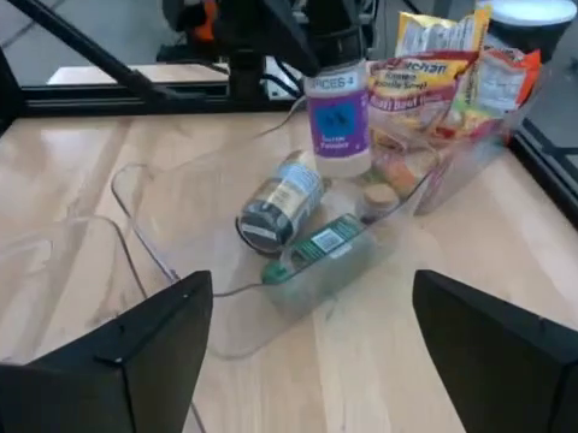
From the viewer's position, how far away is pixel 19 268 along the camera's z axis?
376 mm

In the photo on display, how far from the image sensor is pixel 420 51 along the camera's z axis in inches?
19.25

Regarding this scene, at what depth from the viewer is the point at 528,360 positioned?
0.066 meters

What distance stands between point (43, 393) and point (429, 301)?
0.275 ft

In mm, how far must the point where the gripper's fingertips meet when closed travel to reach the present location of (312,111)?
189

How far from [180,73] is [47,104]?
0.220 m

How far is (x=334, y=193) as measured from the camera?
0.471m

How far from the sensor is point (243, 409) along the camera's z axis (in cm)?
28.8

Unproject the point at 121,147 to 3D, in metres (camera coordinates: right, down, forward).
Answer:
(-0.233, -0.096, 0.531)

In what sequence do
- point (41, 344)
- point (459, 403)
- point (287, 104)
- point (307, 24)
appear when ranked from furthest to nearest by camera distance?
point (287, 104), point (41, 344), point (307, 24), point (459, 403)

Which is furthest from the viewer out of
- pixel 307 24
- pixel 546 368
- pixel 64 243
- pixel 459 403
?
pixel 64 243

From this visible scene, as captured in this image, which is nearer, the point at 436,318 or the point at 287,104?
the point at 436,318

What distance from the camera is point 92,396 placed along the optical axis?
0.049m

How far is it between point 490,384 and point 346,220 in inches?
11.73

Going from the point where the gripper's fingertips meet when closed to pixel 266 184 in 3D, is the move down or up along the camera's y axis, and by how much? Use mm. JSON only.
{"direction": "up", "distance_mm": 51}

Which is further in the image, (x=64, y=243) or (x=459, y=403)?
(x=64, y=243)

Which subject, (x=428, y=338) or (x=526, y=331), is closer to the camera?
(x=526, y=331)

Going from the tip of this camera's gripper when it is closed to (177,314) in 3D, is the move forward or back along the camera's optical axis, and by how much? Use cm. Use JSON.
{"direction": "back", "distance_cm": 3.2}

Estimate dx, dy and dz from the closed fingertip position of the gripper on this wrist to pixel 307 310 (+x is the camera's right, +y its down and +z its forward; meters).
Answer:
(0.010, 0.066, 0.243)

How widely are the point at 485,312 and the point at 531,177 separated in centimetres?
50.7

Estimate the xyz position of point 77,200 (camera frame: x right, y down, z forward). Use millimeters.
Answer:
(-251, -19, 451)

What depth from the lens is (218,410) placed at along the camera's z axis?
0.939ft

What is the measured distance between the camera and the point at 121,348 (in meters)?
0.062

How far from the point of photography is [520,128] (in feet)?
1.777

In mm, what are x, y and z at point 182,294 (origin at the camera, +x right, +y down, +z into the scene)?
(-24, 17, 87)

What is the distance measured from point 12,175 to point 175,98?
0.244 metres

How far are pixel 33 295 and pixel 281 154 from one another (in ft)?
1.076
